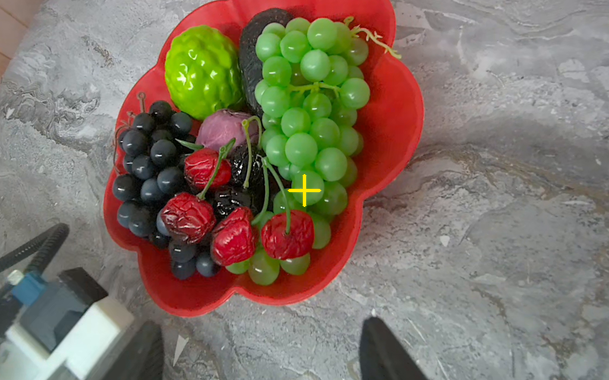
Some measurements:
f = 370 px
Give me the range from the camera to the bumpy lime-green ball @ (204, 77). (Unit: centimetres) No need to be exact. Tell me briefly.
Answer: It's 26 centimeters away.
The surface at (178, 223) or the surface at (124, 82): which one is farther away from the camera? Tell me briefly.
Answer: The farther one is the surface at (124, 82).
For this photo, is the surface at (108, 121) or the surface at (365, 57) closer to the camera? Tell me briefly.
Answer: It's the surface at (365, 57).
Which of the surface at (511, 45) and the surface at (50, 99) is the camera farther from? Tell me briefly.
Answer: the surface at (50, 99)
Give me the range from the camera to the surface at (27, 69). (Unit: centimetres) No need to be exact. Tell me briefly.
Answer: The depth is 53 centimeters.
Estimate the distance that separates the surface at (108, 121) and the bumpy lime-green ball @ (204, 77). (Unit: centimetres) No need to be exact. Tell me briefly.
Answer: My estimate is 20 centimeters.
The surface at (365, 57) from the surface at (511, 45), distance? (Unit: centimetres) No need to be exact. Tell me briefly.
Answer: They're about 9 centimeters apart.
